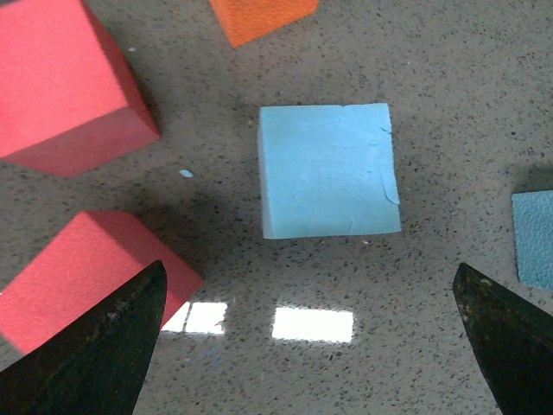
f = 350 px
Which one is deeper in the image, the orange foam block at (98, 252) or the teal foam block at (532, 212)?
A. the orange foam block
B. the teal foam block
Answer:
B.
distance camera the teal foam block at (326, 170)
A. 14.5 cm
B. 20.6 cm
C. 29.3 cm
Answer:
A.
